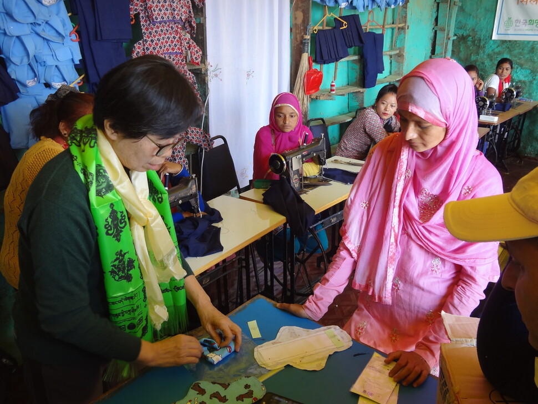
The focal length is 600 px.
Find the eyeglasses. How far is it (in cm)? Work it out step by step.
Pixel: (166, 146)
Edges: (155, 145), (184, 138)
Size in pixels = √((184 - 155)² + (145 - 138)²) = 30 px
Physical size ≈ 9.2 cm
Depth = focal length · physical size / size in pixels = 600 · 9.2 / 30 = 184.0 cm
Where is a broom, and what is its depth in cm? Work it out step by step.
Pixel: (301, 78)
Edges: (303, 116), (304, 35)
Size in pixels = √((304 - 303)² + (116 - 35)²) = 81 px
Physical size ≈ 63.5 cm
Depth = focal length · physical size / size in pixels = 600 · 63.5 / 81 = 470.4 cm
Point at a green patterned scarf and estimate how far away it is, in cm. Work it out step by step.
Pixel: (124, 250)
Edges: (86, 117), (157, 339)
Size in pixels = √((157 - 86)² + (339 - 117)²) = 233 px
Physical size ≈ 75.1 cm
Depth = focal length · physical size / size in pixels = 600 · 75.1 / 233 = 193.4 cm
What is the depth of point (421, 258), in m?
2.187
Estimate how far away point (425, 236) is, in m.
2.157
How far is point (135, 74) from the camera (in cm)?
175.7
